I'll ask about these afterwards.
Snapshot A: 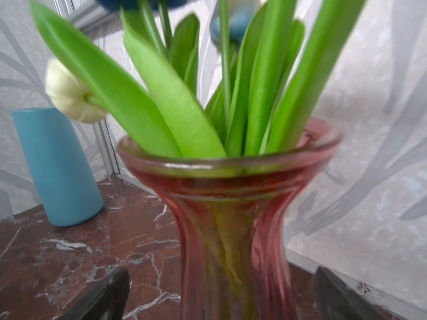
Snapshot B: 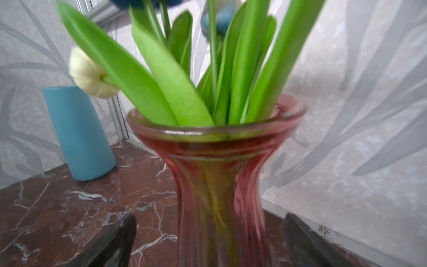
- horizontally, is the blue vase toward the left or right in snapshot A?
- left
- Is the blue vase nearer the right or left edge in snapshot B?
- left
